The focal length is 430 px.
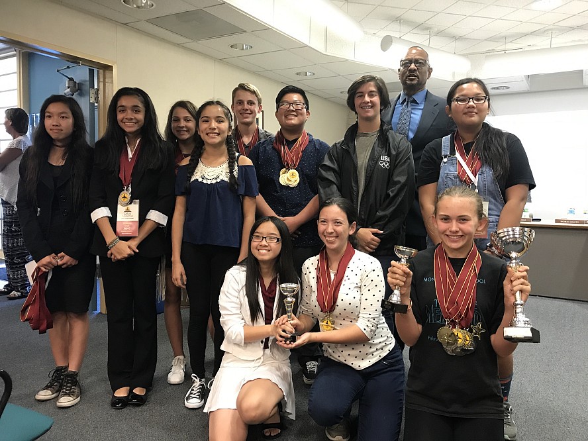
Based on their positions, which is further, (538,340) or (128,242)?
(128,242)

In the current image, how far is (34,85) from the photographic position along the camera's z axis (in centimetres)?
598

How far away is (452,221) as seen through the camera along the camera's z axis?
1.72 metres

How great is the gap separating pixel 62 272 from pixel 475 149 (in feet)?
8.20

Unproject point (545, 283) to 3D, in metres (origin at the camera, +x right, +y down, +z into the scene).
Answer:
(3.38, 0.84, 5.79)

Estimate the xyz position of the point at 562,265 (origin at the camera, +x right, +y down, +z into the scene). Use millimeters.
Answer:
(3557, 592, 5691)

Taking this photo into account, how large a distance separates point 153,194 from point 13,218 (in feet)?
10.2

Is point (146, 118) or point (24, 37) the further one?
point (24, 37)

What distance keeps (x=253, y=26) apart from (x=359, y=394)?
4098 millimetres

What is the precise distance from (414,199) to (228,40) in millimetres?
3615

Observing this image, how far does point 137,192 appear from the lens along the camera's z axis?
255 cm

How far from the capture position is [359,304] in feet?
6.97

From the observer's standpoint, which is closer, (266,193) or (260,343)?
(260,343)

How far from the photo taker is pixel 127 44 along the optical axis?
4.72 meters

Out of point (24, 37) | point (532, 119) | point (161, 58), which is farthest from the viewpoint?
point (532, 119)

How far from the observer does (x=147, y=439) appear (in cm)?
220

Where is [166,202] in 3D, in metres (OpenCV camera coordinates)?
(-0.77, -0.11, 2.61)

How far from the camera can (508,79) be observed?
753cm

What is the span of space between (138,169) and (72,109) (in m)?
0.58

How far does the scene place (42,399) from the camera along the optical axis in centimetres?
260

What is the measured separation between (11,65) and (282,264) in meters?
7.48

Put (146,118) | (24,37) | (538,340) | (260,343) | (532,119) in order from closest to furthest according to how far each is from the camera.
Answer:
(538,340), (260,343), (146,118), (24,37), (532,119)

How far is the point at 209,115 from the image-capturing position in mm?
2545
